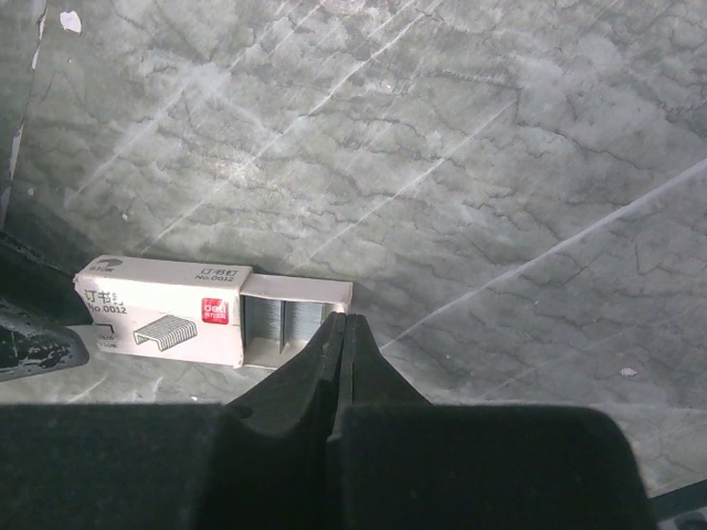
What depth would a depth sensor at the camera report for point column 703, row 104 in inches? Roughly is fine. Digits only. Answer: 5
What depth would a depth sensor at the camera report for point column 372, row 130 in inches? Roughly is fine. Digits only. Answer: 5
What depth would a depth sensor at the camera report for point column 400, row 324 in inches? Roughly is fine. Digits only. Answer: 6
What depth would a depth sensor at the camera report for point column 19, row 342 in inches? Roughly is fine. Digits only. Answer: 6
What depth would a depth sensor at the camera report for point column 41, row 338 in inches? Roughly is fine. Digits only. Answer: 6
